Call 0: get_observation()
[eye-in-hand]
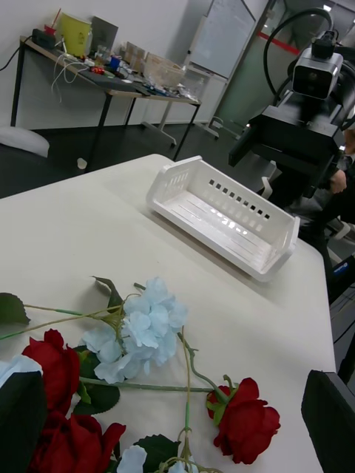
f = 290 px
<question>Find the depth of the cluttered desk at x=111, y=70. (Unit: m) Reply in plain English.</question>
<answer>The cluttered desk at x=111, y=70 sits about 2.19 m away.</answer>
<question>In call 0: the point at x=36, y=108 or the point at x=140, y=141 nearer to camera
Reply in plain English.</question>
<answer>The point at x=36, y=108 is closest.</answer>
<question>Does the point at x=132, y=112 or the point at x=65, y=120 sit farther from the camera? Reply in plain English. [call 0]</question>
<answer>Farther: the point at x=132, y=112</answer>
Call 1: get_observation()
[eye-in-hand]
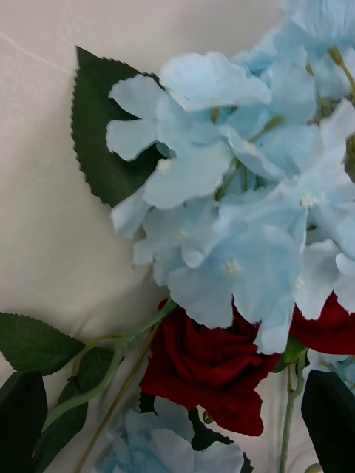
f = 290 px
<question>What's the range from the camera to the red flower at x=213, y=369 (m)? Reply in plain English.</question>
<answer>About 0.16 m.</answer>
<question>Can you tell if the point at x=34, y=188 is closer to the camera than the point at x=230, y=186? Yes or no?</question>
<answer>no</answer>
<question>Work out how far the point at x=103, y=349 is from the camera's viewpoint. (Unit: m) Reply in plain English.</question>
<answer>0.19 m from the camera.</answer>
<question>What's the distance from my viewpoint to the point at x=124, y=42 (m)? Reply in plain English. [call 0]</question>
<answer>About 2.68 m.</answer>
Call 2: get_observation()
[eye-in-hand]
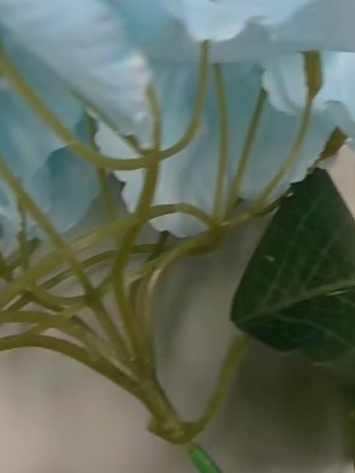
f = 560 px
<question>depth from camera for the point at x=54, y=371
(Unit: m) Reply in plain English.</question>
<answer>That's 0.14 m.</answer>
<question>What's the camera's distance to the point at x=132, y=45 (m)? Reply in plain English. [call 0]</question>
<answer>It's about 2.60 m away.</answer>
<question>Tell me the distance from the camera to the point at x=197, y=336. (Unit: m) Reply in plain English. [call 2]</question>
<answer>Around 0.15 m.</answer>
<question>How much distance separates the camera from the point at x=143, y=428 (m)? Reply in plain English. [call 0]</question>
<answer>The camera is 0.34 m from the point at x=143, y=428.</answer>
